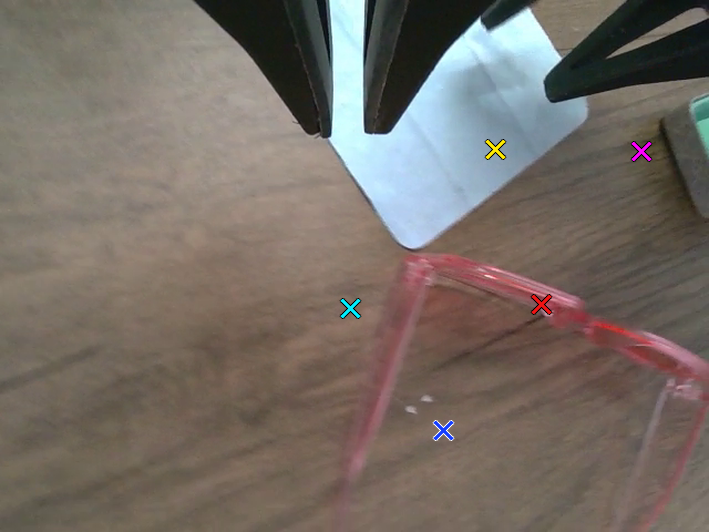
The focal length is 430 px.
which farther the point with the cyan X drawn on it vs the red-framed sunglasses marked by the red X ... the red-framed sunglasses marked by the red X
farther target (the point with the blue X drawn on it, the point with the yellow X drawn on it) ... the point with the yellow X drawn on it
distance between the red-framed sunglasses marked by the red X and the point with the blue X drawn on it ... 0.07 meters
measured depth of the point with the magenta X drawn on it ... 0.24 meters
